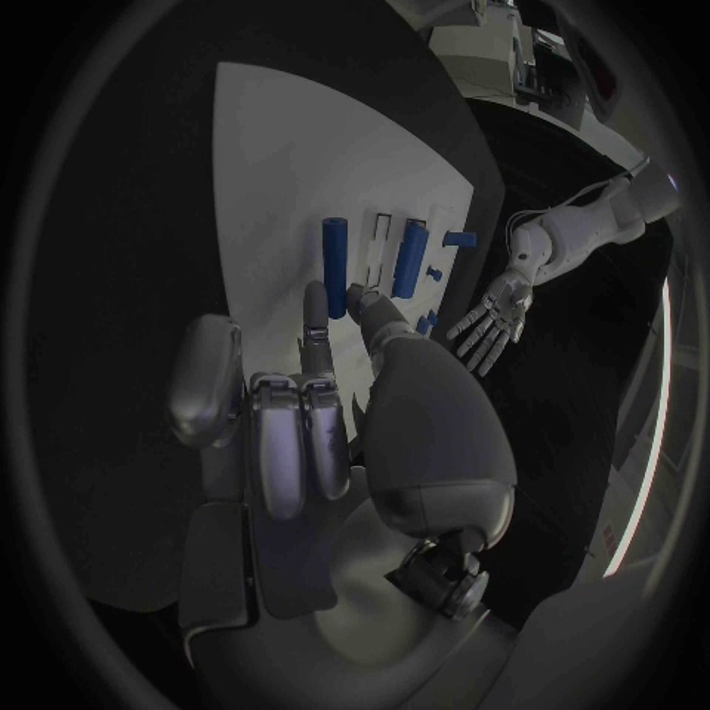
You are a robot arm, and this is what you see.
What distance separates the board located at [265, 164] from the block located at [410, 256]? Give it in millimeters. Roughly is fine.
139 millimetres
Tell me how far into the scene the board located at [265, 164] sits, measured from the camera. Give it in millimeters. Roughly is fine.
87 millimetres
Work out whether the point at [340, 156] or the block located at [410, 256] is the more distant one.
the block located at [410, 256]
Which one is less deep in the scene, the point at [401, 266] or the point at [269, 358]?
the point at [269, 358]
